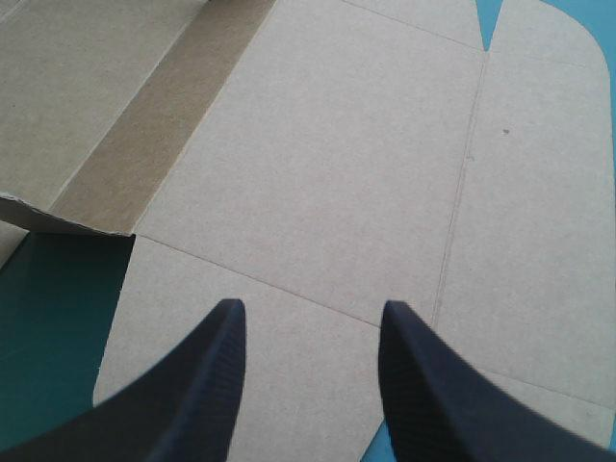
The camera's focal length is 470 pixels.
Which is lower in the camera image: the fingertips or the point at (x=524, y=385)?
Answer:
In the camera image, the point at (x=524, y=385) appears lower than the fingertips.
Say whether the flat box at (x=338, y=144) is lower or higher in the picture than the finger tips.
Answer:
In the picture, the flat box at (x=338, y=144) appears higher than the finger tips.
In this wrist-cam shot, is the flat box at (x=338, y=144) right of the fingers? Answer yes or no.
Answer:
yes
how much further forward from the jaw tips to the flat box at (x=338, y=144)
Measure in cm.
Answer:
About 25.2 cm, forward only.
